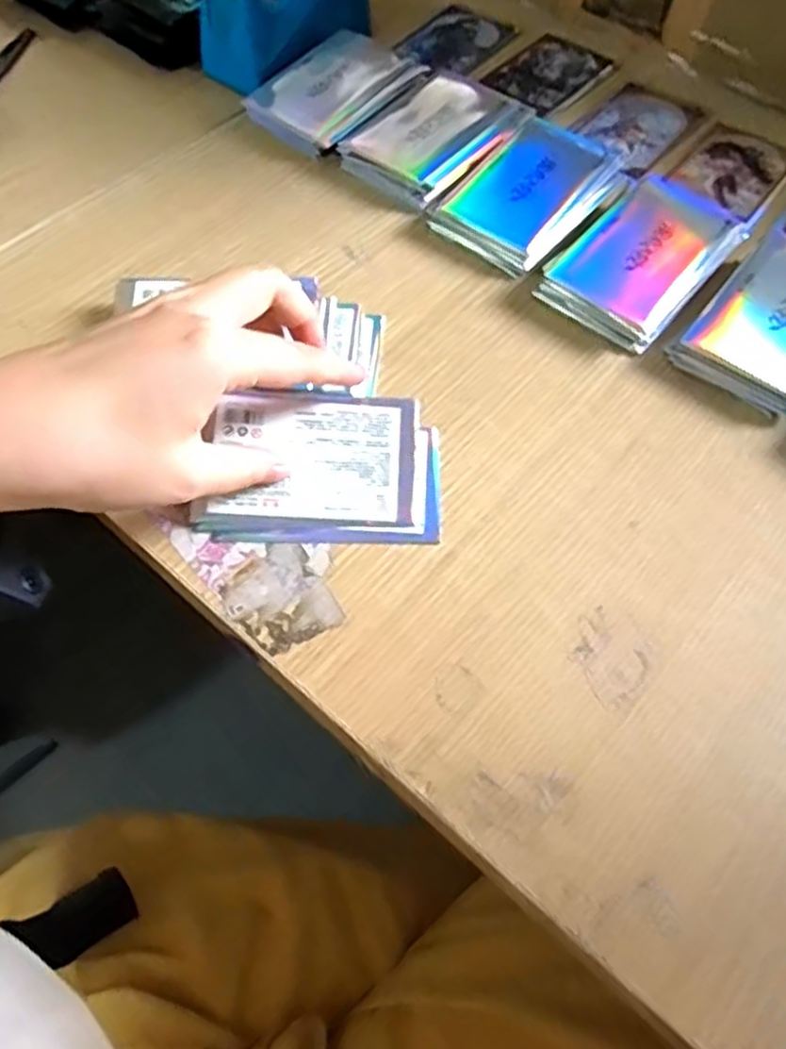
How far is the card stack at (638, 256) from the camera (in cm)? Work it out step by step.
Endpoints: (695, 192), (581, 325)
Physical size ≈ 9.0 cm
Apparent size = √((695 − 581)² + (325 − 192)²) = 175 px
Focal length ≈ 750 px
Distance from the camera = focal length × physical size / apparent size = 750 × 9.0 / 175 = 38.6 cm
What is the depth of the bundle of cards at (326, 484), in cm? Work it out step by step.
Endpoints: (189, 505), (440, 513)
Physical size ≈ 10.8 cm
Apparent size = √((440 − 189)² + (513 − 505)²) = 251 px
Distance from the camera = focal length × physical size / apparent size = 750 × 10.8 / 251 = 32.3 cm
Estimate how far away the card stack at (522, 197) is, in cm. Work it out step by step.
Endpoints: (470, 251), (590, 139)
Physical size ≈ 9.0 cm
Apparent size = √((590 − 470)² + (251 − 139)²) = 164 px
Distance from the camera = focal length × physical size / apparent size = 750 × 9.0 / 164 = 41.2 cm
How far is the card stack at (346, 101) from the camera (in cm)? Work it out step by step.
Endpoints: (244, 105), (428, 69)
Physical size ≈ 11.7 cm
Apparent size = √((428 − 244)² + (105 − 69)²) = 187 px
Distance from the camera = focal length × physical size / apparent size = 750 × 11.7 / 187 = 46.9 cm
